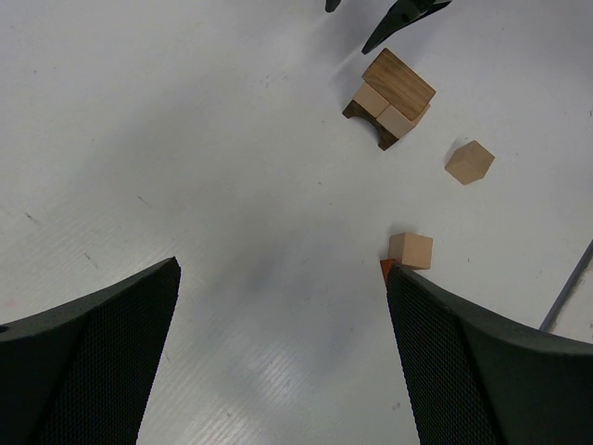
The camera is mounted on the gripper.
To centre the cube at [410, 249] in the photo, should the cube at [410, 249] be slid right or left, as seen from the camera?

Left.

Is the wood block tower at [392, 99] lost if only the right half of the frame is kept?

No.

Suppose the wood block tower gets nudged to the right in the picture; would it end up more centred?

No.

